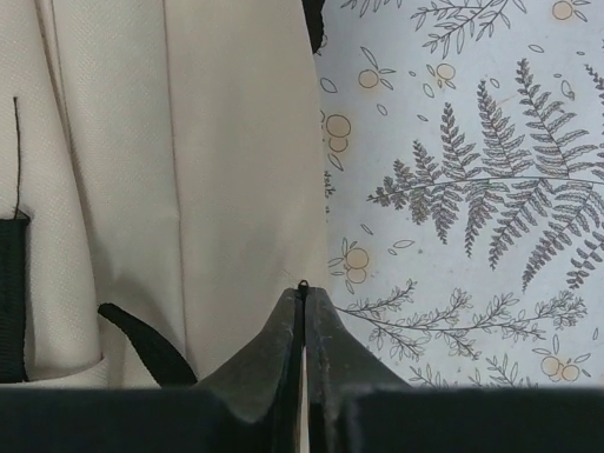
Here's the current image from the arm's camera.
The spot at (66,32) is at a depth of one hundred fifty-one millimetres.
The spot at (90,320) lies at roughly one hundred fifty-eight millimetres from the camera.
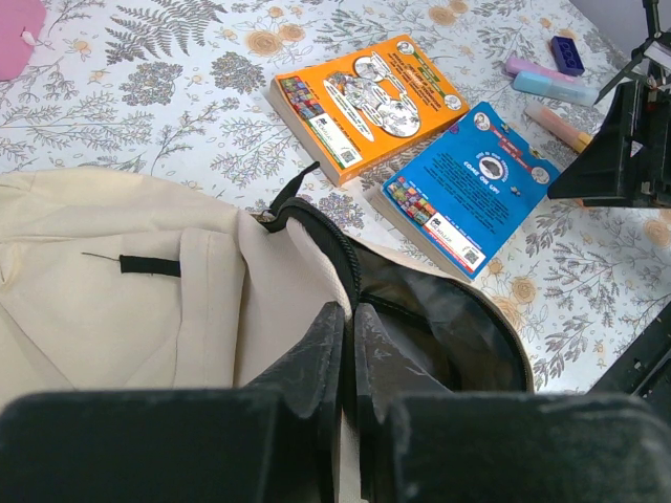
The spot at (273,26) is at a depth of five hundred fifty-two millimetres.
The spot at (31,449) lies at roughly thirty-three millimetres from the camera.
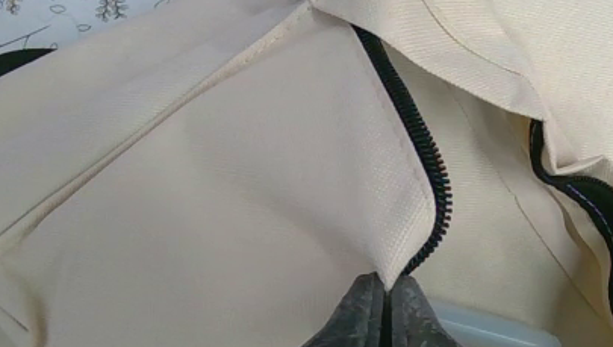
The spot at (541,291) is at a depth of two hundred forty-one millimetres.
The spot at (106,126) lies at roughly two hundred six millimetres from the camera.
